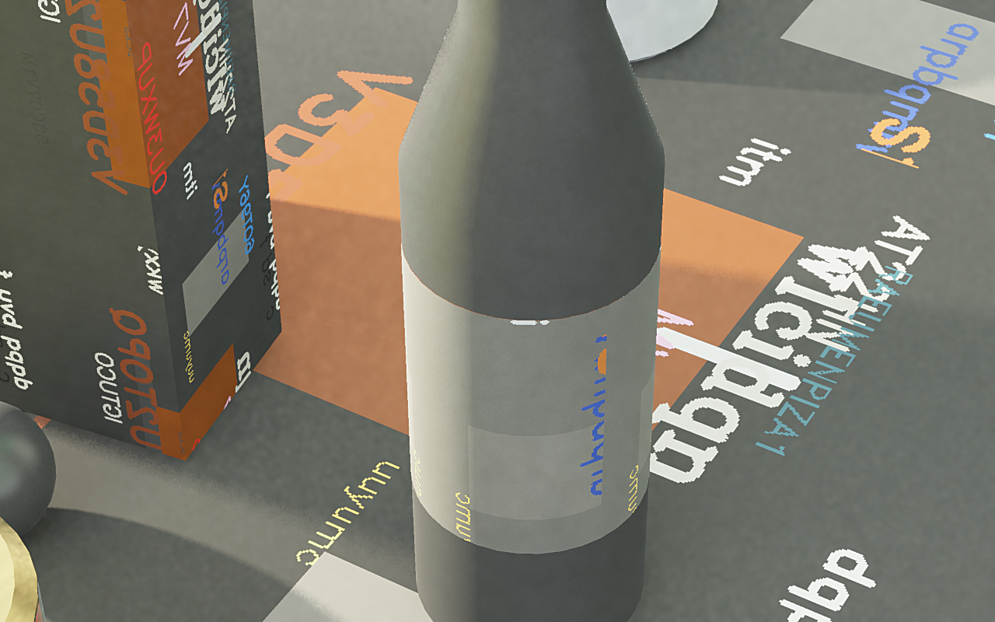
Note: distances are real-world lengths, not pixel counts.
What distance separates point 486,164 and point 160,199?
0.411ft

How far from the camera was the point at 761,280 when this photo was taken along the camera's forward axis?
0.705 m

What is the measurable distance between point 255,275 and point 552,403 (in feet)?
0.501

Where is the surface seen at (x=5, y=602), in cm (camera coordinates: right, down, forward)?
(-9.7, 5.8, 46.1)

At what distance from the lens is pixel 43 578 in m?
0.614

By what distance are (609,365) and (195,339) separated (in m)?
0.147

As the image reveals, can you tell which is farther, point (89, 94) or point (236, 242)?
point (236, 242)

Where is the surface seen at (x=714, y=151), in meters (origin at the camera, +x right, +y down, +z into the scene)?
(0.070, -0.052, 0.754)

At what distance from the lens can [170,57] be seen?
57.6 cm

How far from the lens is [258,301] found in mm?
665

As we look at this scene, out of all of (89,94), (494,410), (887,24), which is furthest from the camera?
(887,24)

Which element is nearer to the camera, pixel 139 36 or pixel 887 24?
pixel 139 36

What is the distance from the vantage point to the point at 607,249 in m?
0.509

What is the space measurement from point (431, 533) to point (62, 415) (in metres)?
0.133

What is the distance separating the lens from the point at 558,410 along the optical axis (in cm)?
53.5

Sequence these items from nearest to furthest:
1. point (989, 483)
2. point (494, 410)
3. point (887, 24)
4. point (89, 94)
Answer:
point (494, 410) < point (89, 94) < point (989, 483) < point (887, 24)

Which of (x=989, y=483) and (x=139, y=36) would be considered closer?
(x=139, y=36)

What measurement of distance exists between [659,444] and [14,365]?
182 mm

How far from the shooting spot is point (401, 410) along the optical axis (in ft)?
2.173

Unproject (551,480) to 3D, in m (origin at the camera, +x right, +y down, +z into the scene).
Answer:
(0.013, 0.040, 0.549)

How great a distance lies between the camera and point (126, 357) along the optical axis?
24.75 inches

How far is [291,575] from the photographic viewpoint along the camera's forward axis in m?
0.614

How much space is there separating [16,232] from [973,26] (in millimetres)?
358
